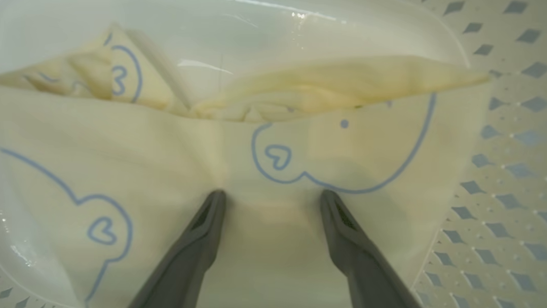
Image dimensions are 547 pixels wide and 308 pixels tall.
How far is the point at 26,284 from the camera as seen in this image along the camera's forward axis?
113 mm

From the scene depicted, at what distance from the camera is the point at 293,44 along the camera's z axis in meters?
0.104

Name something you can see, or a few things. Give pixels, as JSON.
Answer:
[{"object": "clothes", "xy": [152, 176]}, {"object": "basket", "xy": [537, 186]}]

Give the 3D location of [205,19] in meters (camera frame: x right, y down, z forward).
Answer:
(-0.026, -0.052, 0.097)

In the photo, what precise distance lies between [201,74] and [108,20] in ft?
0.133

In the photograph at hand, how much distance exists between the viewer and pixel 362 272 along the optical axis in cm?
7.0

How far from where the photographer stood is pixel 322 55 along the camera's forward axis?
0.105 m

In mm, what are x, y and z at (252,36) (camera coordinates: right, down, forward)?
(-8, -47, 100)

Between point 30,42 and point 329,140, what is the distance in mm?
128

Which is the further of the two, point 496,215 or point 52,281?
point 52,281

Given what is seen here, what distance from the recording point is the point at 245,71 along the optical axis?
10.4cm

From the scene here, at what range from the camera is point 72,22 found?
0.319ft

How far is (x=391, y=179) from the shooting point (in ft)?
0.346

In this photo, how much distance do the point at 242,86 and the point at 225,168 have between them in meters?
0.034

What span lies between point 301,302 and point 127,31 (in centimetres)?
13.7

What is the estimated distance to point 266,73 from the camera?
0.104 m

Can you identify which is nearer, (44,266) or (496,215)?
(496,215)
